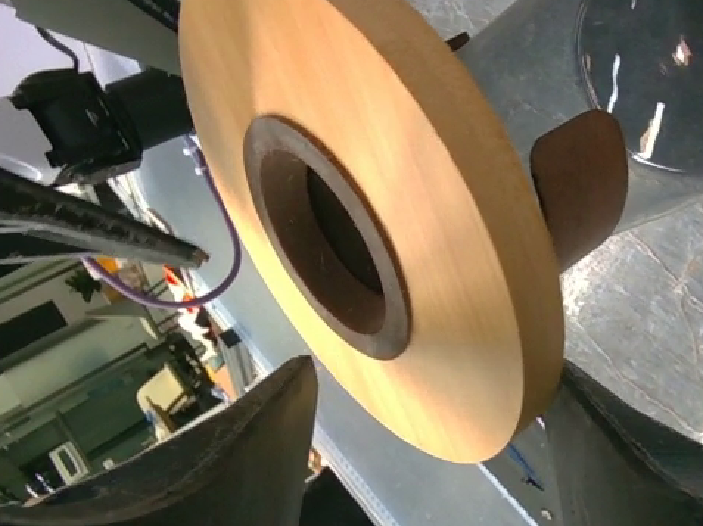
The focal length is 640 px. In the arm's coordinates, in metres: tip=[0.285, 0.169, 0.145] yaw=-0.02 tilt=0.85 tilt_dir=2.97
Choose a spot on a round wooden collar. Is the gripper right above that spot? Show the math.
Round wooden collar: pixel (419, 304)
Where the gripper would land: (427, 372)
Offset right in the picture: about 0.004 m
Offset up in the picture: about 0.030 m
Picture right, in the arm's axes = (cos(yaw), sin(yaw)) = (cos(-0.02), sin(-0.02)) = (1.000, -0.020)
Picture up, in the arm's axes = (-sin(yaw), cos(yaw)) = (0.020, 1.000)
Move = offset right * picture right + offset up * picture up = 0.004 * (1.000, -0.020) + 0.030 * (0.020, 1.000) = (0.005, 0.030) m
Target = tip + move = (0.285, 0.169) + (0.005, 0.030) = (0.290, 0.199) m
Length of the move = sqrt(0.005^2 + 0.030^2) = 0.030 m
Lined up (within 0.02 m)? 0.030 >= 0.02, so no
